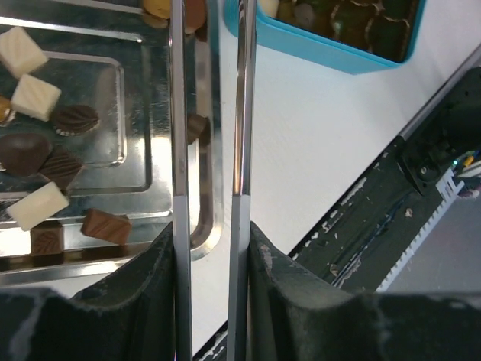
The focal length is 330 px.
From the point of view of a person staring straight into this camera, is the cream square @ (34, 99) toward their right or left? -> right
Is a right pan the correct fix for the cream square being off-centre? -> no
